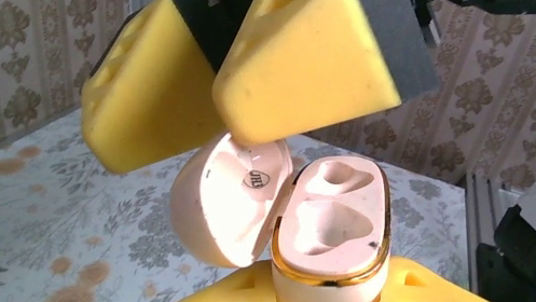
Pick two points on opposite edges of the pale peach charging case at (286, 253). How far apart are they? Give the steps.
Real size ≈ 3.8 cm
Endpoints: (178, 234), (386, 272)
Apparent size = √((386 − 178)² + (272 − 234)²) = 211 px
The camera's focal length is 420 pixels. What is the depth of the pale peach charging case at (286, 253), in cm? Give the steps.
Distance = focal length × real size ÷ apparent size = 420 × 3.8 ÷ 211 = 7.6 cm
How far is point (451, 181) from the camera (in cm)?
85.4
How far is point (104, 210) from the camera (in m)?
0.556
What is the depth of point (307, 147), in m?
0.797
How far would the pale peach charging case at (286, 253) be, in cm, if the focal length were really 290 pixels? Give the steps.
Distance = focal length × real size ÷ apparent size = 290 × 3.8 ÷ 211 = 5.2 cm
